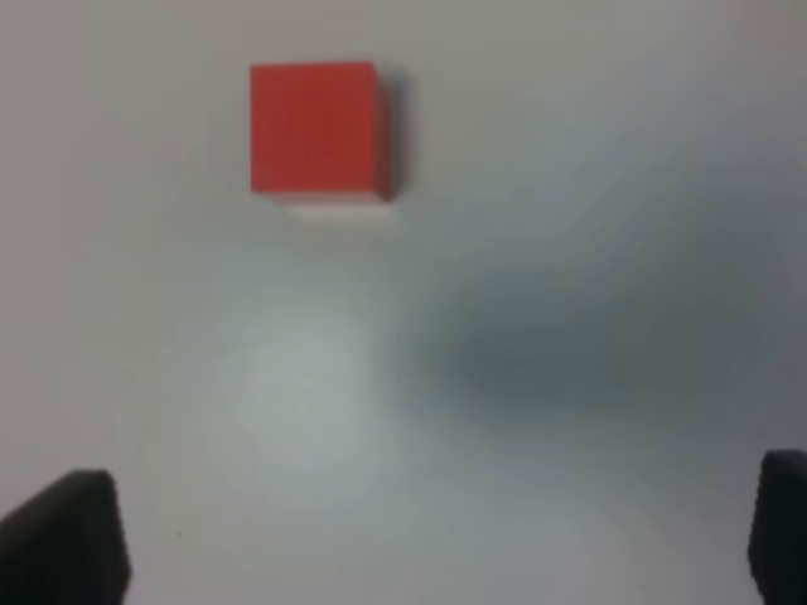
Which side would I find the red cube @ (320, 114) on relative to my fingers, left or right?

left

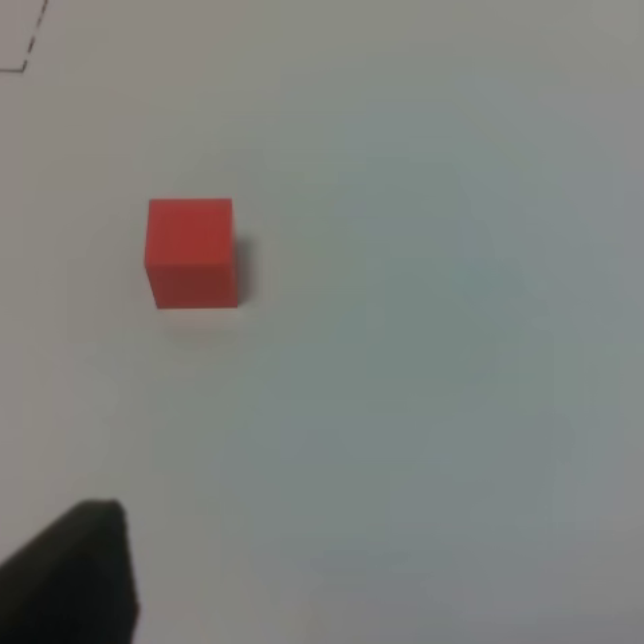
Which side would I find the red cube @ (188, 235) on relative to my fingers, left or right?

left

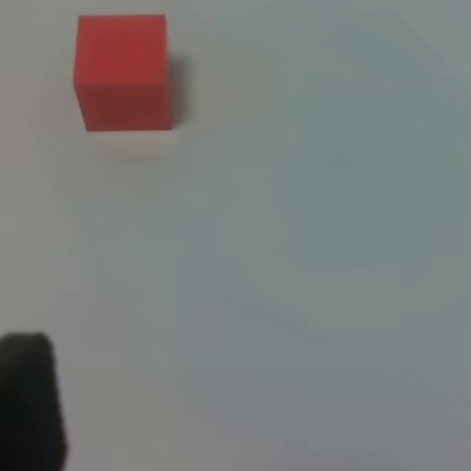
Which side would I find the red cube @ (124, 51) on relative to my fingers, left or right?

left

